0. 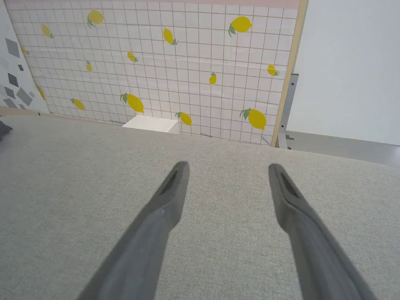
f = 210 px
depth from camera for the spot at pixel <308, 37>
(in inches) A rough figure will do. 33
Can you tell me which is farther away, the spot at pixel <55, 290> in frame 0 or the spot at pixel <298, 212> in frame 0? spot at pixel <55, 290> in frame 0
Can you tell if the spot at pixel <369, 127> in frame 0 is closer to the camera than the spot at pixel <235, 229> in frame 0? No.
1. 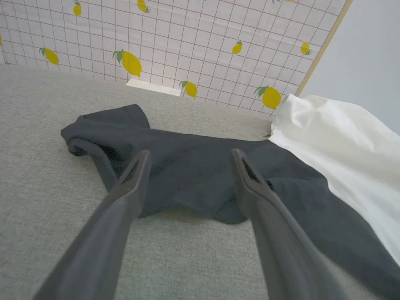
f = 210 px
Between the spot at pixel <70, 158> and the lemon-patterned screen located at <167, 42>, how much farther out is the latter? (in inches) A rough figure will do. 22
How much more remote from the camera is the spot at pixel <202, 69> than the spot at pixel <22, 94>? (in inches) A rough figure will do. 22
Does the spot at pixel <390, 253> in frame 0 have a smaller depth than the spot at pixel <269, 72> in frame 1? Yes.
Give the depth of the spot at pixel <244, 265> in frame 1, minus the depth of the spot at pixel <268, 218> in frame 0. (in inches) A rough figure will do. -4
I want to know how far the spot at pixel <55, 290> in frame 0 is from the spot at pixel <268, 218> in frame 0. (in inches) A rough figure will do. 9
